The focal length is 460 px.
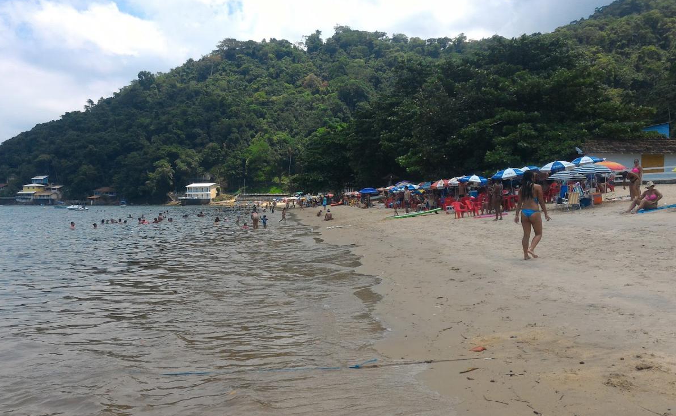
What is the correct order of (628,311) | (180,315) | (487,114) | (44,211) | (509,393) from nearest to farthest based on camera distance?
(509,393)
(628,311)
(180,315)
(487,114)
(44,211)

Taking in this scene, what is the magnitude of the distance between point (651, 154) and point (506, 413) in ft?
95.7

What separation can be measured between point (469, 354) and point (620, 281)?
9.75ft

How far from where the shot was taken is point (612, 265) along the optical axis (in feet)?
23.6

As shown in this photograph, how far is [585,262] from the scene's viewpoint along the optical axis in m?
7.71

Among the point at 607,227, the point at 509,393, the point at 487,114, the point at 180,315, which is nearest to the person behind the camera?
the point at 509,393

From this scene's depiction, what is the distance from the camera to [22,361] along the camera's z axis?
564cm

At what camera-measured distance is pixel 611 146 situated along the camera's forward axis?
2608 centimetres

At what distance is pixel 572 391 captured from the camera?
136 inches

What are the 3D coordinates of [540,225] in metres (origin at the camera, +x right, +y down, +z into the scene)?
(3.75, 0.32, 8.55)

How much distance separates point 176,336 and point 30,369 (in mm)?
1725

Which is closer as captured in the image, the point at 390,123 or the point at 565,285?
the point at 565,285

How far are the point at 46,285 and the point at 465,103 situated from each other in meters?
25.9

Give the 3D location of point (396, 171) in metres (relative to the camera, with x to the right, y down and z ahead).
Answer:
(5.61, -3.56, 44.30)

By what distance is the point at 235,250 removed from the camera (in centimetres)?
1738

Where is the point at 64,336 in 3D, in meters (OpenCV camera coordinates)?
(-4.02, 1.89, 6.61)

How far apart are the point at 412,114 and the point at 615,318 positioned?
32.6 metres

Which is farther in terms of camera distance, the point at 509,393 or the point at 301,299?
the point at 301,299

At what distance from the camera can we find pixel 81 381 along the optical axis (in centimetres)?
488

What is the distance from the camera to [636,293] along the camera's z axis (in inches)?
219

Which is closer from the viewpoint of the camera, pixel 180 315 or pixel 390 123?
pixel 180 315

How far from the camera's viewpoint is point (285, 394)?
4.19 meters

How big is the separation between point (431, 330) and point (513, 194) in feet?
55.8
